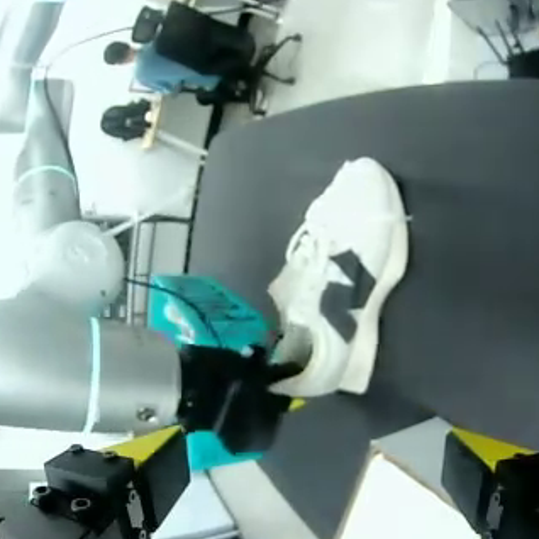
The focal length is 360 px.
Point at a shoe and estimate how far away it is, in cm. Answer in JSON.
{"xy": [344, 265], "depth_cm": 38.0}
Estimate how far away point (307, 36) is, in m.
1.898
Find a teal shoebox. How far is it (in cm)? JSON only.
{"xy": [239, 327], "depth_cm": 58.9}
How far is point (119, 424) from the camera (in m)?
0.244
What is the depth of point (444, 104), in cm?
34.9
